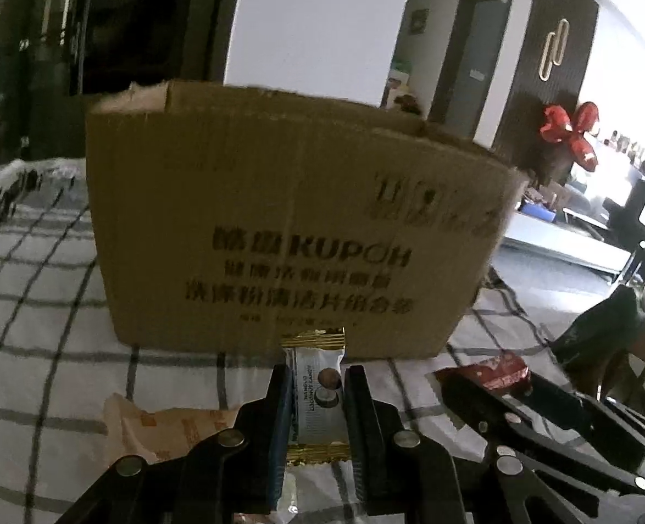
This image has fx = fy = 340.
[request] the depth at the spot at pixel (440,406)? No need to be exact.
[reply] 206 millimeters.
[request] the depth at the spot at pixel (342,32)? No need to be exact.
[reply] 1024 millimeters.
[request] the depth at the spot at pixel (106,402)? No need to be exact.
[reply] 132 millimeters.
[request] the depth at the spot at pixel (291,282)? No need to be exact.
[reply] 177 millimeters.
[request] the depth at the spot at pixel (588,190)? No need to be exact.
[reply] 2237 millimeters.
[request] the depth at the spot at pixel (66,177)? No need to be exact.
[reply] 392 millimeters.
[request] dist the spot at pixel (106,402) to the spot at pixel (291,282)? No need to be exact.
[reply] 117 millimeters.
